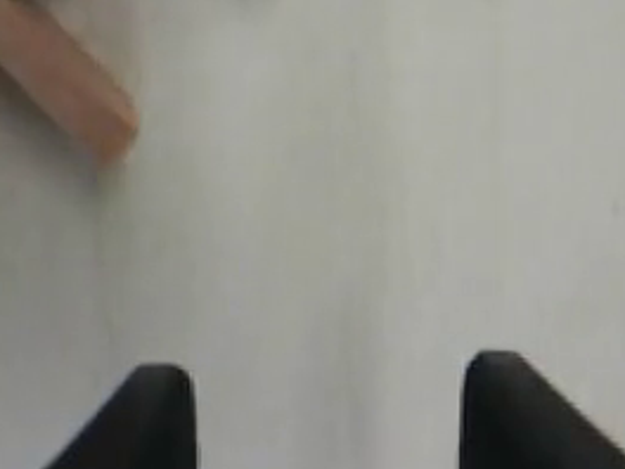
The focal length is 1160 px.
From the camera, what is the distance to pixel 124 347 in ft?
0.538

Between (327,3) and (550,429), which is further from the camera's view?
(327,3)

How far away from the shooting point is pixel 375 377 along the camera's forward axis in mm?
175

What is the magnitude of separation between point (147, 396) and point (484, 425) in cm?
3.0

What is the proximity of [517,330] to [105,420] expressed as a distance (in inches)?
3.61

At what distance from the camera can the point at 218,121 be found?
6.32 inches

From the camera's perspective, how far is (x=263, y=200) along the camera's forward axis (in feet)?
0.540

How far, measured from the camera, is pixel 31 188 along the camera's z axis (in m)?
0.156

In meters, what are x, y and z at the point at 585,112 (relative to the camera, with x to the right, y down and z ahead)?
(0.041, -0.018, 0.175)

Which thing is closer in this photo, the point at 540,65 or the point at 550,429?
the point at 550,429

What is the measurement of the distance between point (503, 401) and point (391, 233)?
67 mm

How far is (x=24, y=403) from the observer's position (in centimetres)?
16.2

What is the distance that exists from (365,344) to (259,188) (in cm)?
2.9

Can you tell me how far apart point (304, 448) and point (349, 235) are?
33mm

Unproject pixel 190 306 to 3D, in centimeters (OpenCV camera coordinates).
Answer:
(-1.7, 1.0, 16.5)

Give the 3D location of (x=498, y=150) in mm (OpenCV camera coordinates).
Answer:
(27, -12, 172)

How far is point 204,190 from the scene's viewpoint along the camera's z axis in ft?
0.532

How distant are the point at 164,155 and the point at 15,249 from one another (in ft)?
0.078

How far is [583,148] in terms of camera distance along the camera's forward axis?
17.6 cm

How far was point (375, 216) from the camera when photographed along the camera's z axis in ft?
0.556

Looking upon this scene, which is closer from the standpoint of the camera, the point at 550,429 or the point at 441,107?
the point at 550,429
